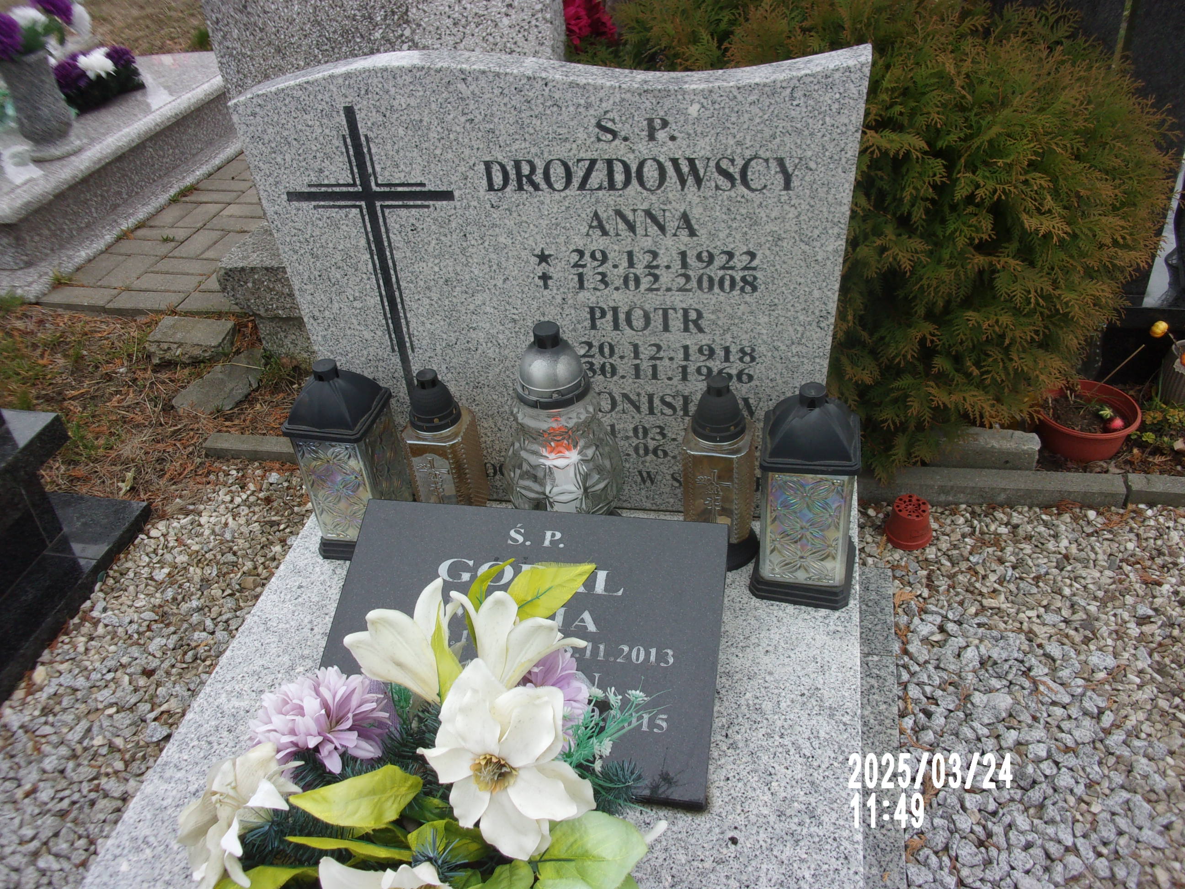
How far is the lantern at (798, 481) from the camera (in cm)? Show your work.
Opposite edges: (818, 383), (799, 604)
True span ≈ 29.5 cm
Span in pixels = √((818 − 799)² + (604 − 383)²) = 222 px
Focal length ≈ 960 px
Distance from the camera = focal length × true span ÷ span in pixels = 960 × 29.5 ÷ 222 = 127.6 cm
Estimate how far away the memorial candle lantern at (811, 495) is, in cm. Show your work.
Opposite edges: (818, 382), (799, 604)
True span ≈ 29.5 cm
Span in pixels = √((818 − 799)² + (604 − 382)²) = 223 px
Distance from the camera = focal length × true span ÷ span in pixels = 960 × 29.5 ÷ 223 = 127.0 cm
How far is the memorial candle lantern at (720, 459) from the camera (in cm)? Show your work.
Opposite edges: (719, 373), (728, 570)
True span ≈ 28.0 cm
Span in pixels = √((728 − 719)² + (570 − 373)²) = 197 px
Distance from the camera = focal length × true span ÷ span in pixels = 960 × 28.0 ÷ 197 = 136.4 cm
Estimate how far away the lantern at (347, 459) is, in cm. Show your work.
Opposite edges: (320, 359), (349, 559)
True span ≈ 30.4 cm
Span in pixels = √((349 − 320)² + (559 − 359)²) = 202 px
Distance from the camera = focal length × true span ÷ span in pixels = 960 × 30.4 ÷ 202 = 144.5 cm
